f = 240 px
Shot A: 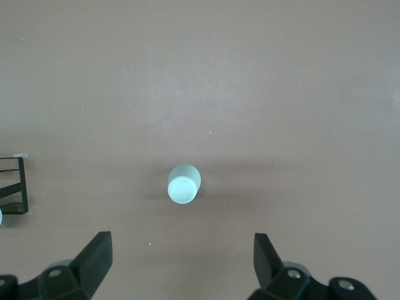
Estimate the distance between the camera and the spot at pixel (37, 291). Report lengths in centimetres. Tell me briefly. 9.8 cm from the camera.
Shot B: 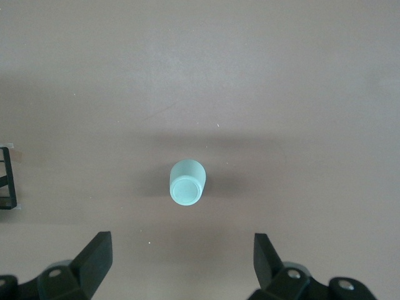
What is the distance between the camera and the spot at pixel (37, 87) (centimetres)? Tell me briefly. Maybe 46.4 cm.
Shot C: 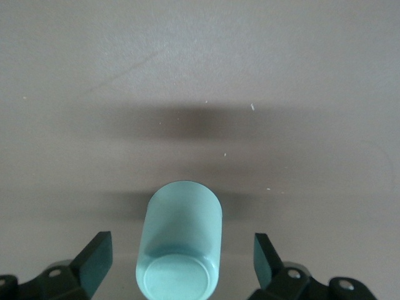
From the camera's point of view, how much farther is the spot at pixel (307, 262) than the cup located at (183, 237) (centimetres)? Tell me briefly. Around 9.3 cm, I think.
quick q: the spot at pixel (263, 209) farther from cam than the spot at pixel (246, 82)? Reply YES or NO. YES
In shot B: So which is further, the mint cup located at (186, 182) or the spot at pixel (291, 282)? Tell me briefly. It would be the mint cup located at (186, 182).
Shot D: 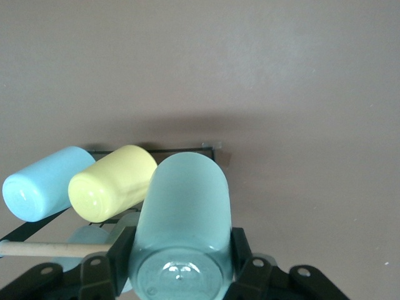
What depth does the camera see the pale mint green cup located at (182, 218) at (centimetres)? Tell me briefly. I'd say 13.6 cm.
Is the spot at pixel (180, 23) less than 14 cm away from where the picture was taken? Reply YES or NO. NO
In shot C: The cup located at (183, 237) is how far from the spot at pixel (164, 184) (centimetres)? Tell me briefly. Roughly 7.7 cm in a straight line.
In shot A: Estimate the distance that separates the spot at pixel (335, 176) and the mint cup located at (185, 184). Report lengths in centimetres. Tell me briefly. Roughly 35.2 cm.
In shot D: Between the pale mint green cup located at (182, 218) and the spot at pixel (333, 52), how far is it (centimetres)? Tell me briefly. Just about 32.4 cm.
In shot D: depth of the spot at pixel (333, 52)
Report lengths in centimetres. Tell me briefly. It's roughly 33.0 cm from the lens.
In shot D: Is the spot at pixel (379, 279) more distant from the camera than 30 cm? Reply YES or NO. YES
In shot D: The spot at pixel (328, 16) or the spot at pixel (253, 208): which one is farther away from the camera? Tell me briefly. The spot at pixel (253, 208) is the more distant one.
